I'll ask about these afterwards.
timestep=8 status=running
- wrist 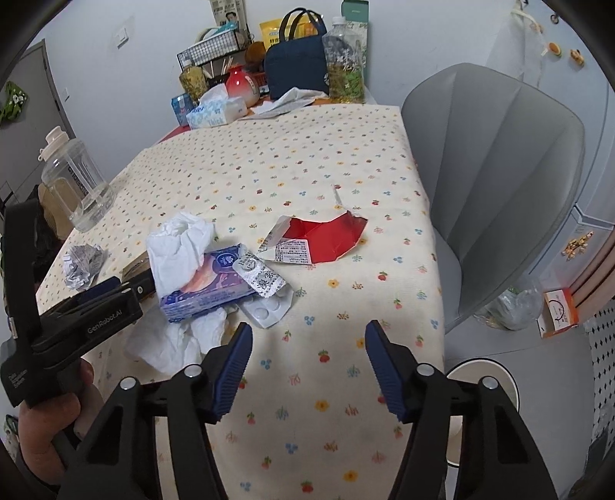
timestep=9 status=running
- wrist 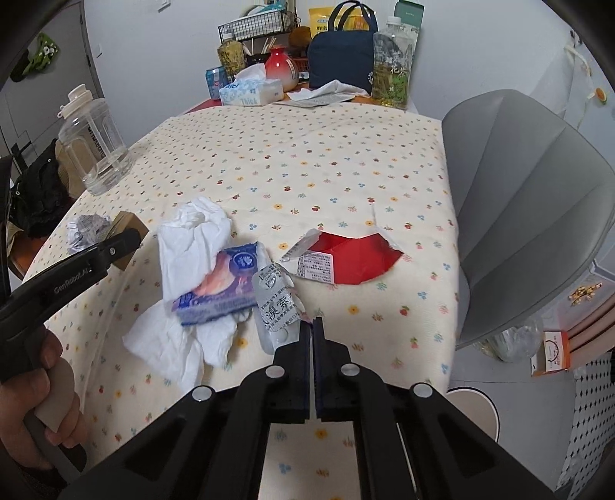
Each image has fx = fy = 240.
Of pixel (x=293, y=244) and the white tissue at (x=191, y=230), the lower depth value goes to the white tissue at (x=191, y=230).
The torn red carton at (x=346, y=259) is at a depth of 18.6 centimeters.
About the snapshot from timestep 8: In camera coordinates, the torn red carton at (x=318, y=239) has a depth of 20.2 centimeters.
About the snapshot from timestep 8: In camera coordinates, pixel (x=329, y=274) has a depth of 18.1 centimeters.
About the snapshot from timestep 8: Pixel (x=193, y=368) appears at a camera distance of 7.4 centimeters.
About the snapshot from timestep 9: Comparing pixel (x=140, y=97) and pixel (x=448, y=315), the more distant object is pixel (x=140, y=97).
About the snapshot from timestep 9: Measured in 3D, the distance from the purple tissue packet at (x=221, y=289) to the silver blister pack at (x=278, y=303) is 4.4 centimeters.
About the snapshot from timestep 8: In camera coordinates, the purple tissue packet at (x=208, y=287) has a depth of 14.6 centimeters.
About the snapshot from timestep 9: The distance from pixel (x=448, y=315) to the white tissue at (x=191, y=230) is 20.8 centimeters.
